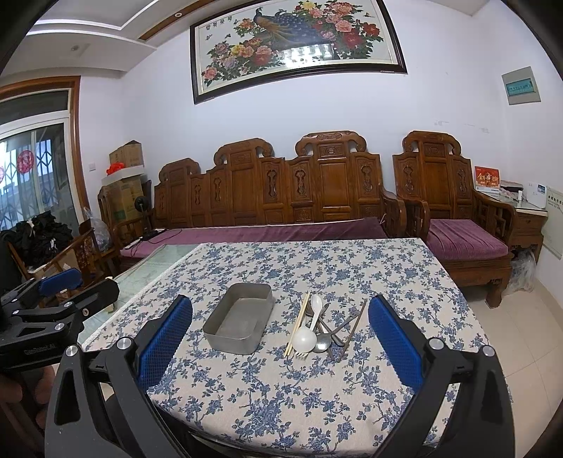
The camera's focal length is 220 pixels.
Question: Which is more close to camera, the carved wooden sofa located at (x=282, y=196) or the white plastic spoon located at (x=306, y=338)?
Answer: the white plastic spoon

Question: In this image, which is closer: the empty grey metal tin located at (x=240, y=318) or the blue-flowered tablecloth located at (x=282, y=398)?
Answer: the blue-flowered tablecloth

Question: Checking: how far is pixel (x=290, y=106) from my camera right now?
Answer: 1.43 m

